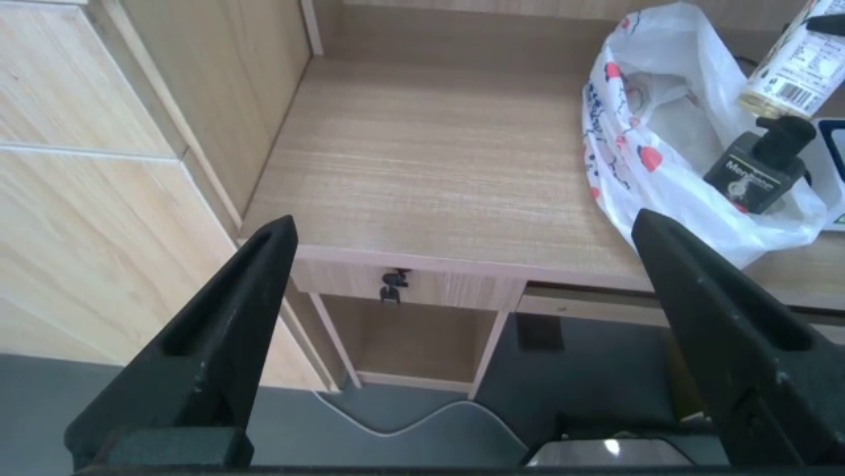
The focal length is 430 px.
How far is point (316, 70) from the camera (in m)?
0.599
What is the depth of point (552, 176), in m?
0.504
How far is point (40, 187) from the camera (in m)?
0.414
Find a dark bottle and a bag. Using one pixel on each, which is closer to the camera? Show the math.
Dark bottle: at (758, 169), depth ≈ 39.5 cm
Bag: at (667, 118), depth ≈ 55.3 cm
Compare the depths: 39.5 < 55.3
Answer: dark bottle
